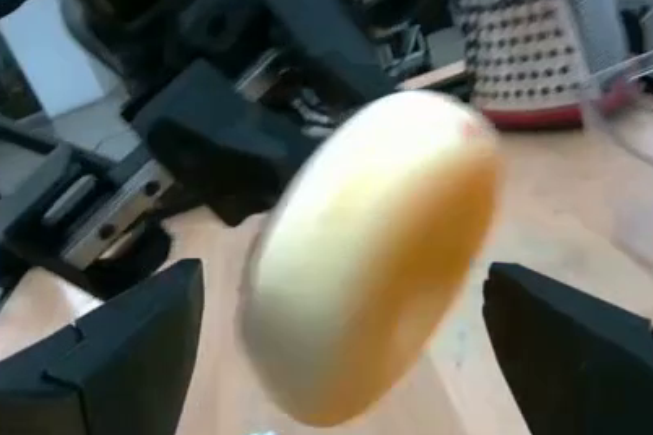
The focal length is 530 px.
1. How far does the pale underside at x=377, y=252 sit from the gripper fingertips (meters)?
0.019 meters
